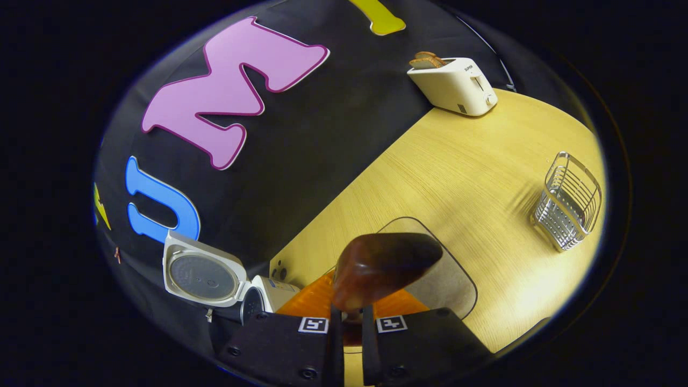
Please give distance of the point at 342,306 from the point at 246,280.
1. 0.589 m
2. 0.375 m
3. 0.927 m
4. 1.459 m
2
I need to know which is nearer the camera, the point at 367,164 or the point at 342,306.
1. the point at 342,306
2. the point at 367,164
1
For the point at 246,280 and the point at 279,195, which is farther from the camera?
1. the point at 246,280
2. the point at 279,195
2
